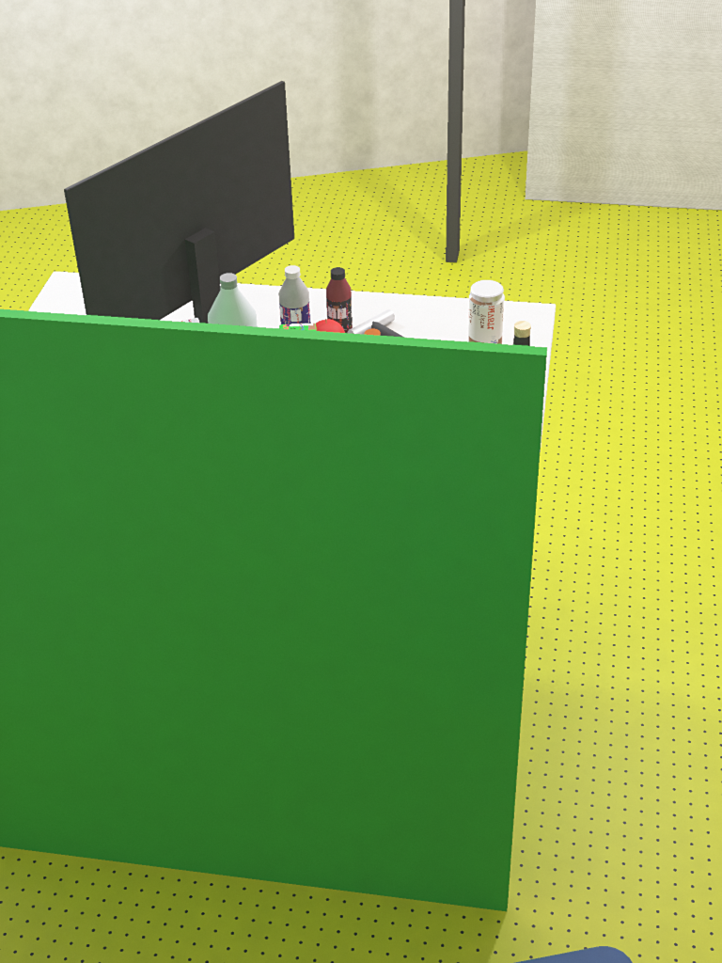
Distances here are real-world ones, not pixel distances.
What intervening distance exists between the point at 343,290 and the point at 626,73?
2.163 meters

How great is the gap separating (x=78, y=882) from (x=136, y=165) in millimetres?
1388

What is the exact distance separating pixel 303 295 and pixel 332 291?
79mm

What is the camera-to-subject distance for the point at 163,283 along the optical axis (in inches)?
103.21

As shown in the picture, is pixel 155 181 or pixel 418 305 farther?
pixel 418 305

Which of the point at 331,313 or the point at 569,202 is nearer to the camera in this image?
the point at 331,313

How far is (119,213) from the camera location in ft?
8.073

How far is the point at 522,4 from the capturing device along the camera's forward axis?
4.804m

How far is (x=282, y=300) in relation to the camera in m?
2.748

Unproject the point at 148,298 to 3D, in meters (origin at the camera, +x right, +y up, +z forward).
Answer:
(-0.400, 0.343, 2.605)

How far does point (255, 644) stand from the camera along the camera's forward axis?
230.0cm

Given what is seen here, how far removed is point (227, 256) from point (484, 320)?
20.59 inches

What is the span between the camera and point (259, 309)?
2.943 m

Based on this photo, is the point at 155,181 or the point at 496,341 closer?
the point at 155,181

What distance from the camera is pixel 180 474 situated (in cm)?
209.0

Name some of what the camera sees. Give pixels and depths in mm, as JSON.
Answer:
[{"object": "monitor", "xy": [185, 213], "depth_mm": 2594}, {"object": "jar", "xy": [486, 312], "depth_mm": 2716}]

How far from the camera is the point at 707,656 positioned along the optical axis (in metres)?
3.159

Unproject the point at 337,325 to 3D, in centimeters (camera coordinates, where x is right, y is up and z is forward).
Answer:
(-4.6, 31.1, 277.2)
